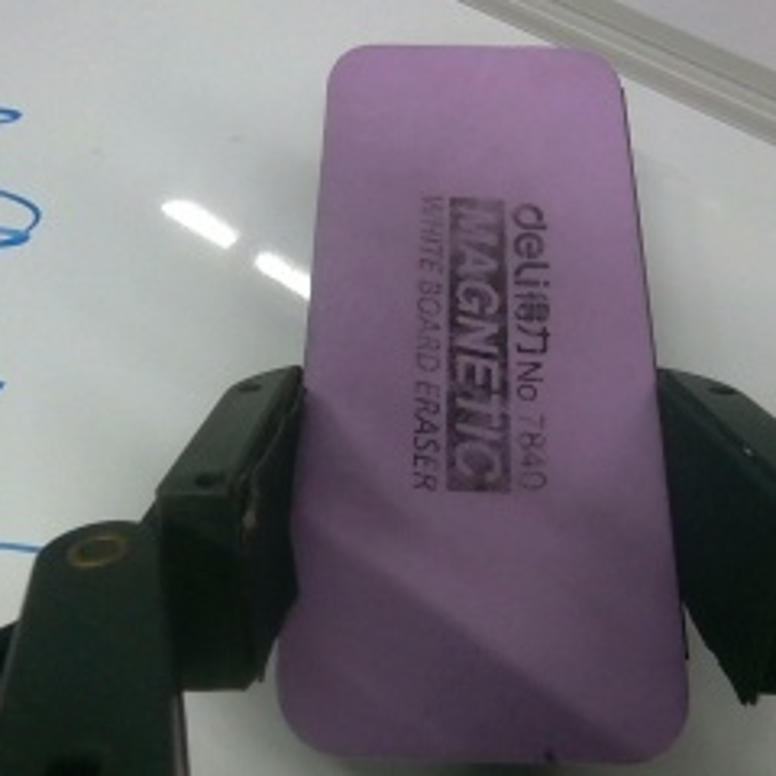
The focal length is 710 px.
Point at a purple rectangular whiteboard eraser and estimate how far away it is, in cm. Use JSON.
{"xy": [480, 641], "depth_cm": 8.1}
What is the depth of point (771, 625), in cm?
6.9
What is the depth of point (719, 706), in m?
0.110
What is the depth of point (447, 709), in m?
0.079
